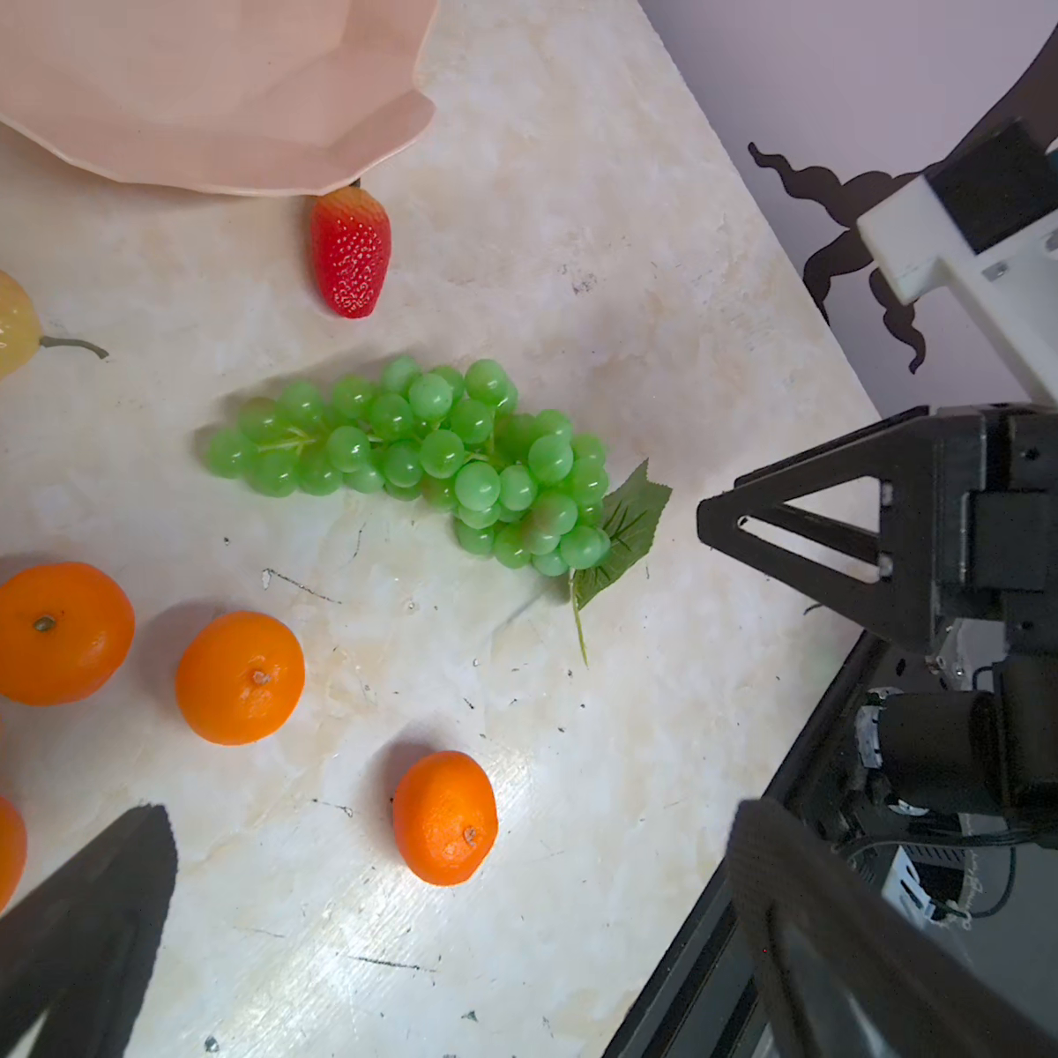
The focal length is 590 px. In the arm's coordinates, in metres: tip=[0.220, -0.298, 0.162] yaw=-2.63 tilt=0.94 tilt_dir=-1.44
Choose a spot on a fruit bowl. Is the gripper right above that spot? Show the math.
Fruit bowl: at (234, 97)
Going straight down, the gripper lands at: (261, 798)
Offset right in the image ≈ -0.048 m
Offset up in the image ≈ 0.303 m
Image right, in the arm's axes = (cos(yaw), sin(yaw)) = (cos(-2.63), sin(-2.63)) = (-0.872, -0.490)
Image up, in the arm's axes = (-sin(yaw), cos(yaw)) = (0.490, -0.872)
Move = offset right × image right + offset up × image up = -0.048 × (-0.872, -0.490) + 0.303 × (0.490, -0.872) = (0.190, -0.241) m
New position = tip + move = (0.220, -0.298) + (0.190, -0.241) = (0.410, -0.539) m
Distance to move = √(0.190² + (-0.241)²) = 0.307 m
Lined up (within 0.02 m)? 0.307 ≥ 0.02, so no
